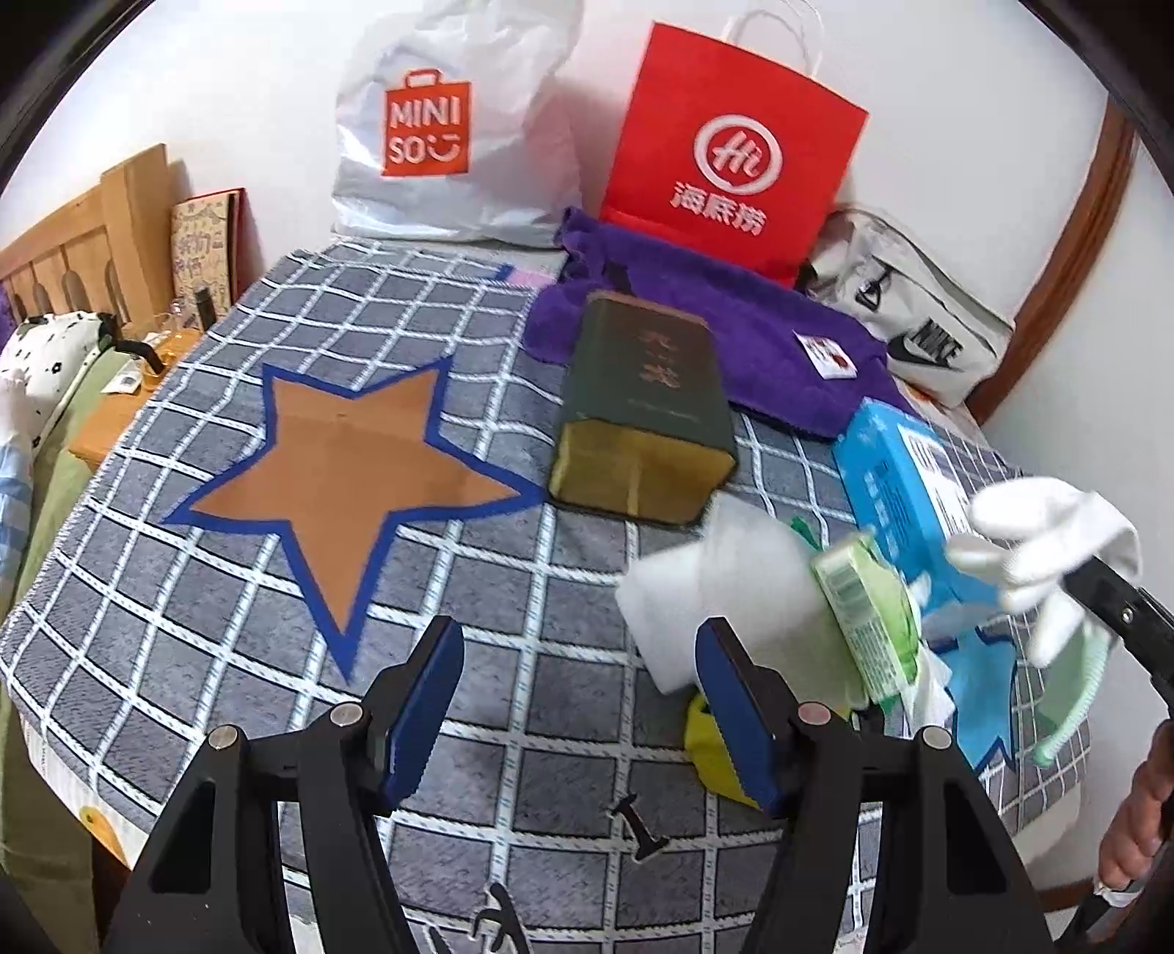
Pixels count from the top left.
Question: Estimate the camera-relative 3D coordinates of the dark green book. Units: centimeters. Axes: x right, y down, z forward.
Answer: (2.6, -3.3, 17.8)

